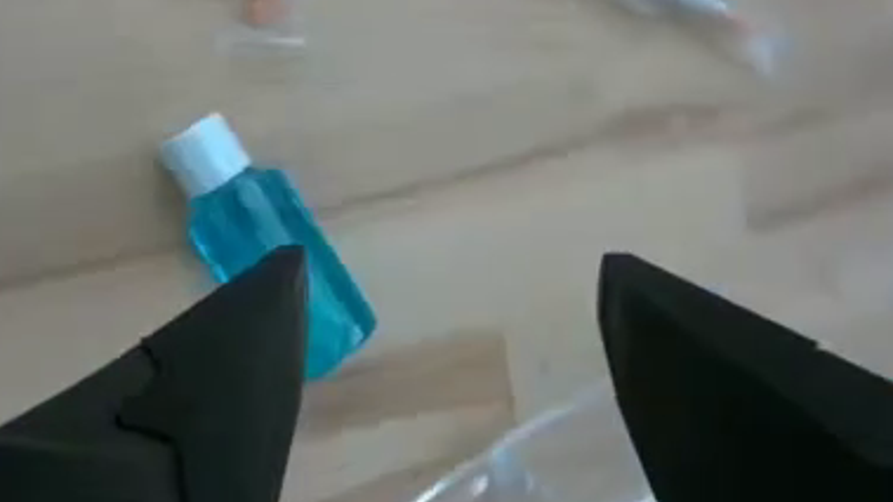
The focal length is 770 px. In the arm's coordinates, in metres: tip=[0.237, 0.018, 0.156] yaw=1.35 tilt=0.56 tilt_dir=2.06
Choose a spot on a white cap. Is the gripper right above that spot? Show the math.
White cap: pixel (203, 154)
Where the gripper would land: (223, 214)
Offset right in the picture: about -0.005 m
Offset up in the picture: about 0.018 m
Picture right, in the arm's axes = (cos(yaw), sin(yaw)) = (cos(1.35), sin(1.35)) = (0.219, 0.976)
Picture up, in the arm's axes = (-sin(yaw), cos(yaw)) = (-0.976, 0.219)
Move = offset right * picture right + offset up * picture up = -0.005 * (0.219, 0.976) + 0.018 * (-0.976, 0.219) = (-0.019, -0.001) m
Target = tip + move = (0.237, 0.018) + (-0.019, -0.001) = (0.218, 0.017) m
Length of the move = sqrt((-0.019)^2 + (-0.001)^2) = 0.019 m
Lined up (within 0.02 m)? 0.019 < 0.02, so yes
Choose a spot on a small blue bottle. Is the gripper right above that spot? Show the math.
Small blue bottle: pixel (250, 215)
Where the gripper would land: (223, 214)
Offset right in the picture: about 0.007 m
Offset up in the picture: about 0.000 m
Picture right, in the arm's axes = (cos(yaw), sin(yaw)) = (cos(1.35), sin(1.35)) = (0.219, 0.976)
Picture up, in the arm's axes = (-sin(yaw), cos(yaw)) = (-0.976, 0.219)
Move = offset right * picture right + offset up * picture up = 0.007 * (0.219, 0.976) + 0.000 * (-0.976, 0.219) = (0.002, 0.007) m
Target = tip + move = (0.237, 0.018) + (0.002, 0.007) = (0.239, 0.025) m
Length of the move = sqrt(0.002^2 + 0.007^2) = 0.007 m
Lined up (within 0.02 m)? 0.007 < 0.02, so yes
